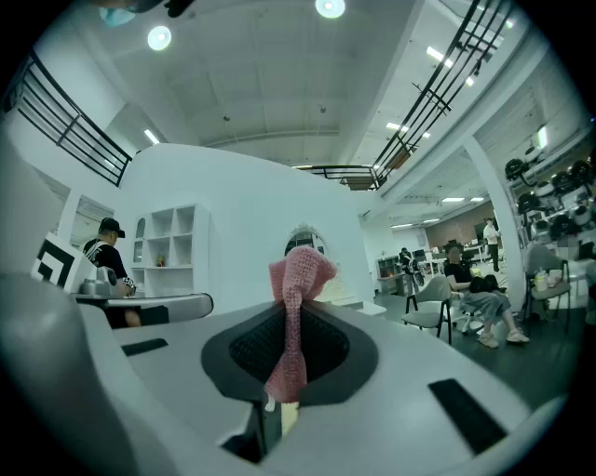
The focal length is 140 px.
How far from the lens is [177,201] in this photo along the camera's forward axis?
58.07 inches

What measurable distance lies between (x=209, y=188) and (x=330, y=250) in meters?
1.565

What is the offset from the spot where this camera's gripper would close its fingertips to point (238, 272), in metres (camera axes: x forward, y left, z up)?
(1.217, 0.551, -0.347)

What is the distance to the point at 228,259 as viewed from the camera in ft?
4.428

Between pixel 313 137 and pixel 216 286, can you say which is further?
pixel 313 137

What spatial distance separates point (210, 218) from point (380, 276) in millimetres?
4025

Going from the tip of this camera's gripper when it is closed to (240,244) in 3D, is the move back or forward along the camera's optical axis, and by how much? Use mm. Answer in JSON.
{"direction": "forward", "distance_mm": 1279}

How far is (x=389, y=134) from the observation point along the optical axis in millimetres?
3347

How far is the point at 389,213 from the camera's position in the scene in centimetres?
348.2

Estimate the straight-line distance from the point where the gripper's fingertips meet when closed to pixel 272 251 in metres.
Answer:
1.285

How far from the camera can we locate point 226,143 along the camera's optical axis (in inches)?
149.75

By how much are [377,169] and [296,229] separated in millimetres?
3070

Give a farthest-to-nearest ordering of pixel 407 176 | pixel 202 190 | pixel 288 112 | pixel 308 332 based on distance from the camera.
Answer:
pixel 288 112
pixel 407 176
pixel 202 190
pixel 308 332

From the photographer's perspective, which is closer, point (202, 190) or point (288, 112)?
point (202, 190)

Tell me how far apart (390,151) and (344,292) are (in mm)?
3327

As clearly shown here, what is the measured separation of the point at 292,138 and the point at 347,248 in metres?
4.145

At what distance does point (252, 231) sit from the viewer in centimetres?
141.0

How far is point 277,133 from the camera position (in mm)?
3746

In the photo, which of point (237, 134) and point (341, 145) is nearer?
point (237, 134)

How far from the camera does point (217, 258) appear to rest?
1.348 meters

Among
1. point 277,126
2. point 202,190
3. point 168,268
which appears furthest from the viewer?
point 277,126

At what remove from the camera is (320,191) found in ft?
4.968

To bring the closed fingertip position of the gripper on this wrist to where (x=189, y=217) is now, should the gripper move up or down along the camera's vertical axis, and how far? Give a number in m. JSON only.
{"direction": "up", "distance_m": 0.223}

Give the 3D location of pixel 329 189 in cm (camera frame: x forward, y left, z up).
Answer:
(153.2, -39.0, 49.8)

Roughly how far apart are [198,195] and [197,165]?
503 mm

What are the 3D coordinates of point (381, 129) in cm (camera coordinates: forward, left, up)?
(325.0, -258.6, 309.3)

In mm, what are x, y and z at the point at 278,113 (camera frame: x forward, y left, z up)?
(3155, 431, 3258)
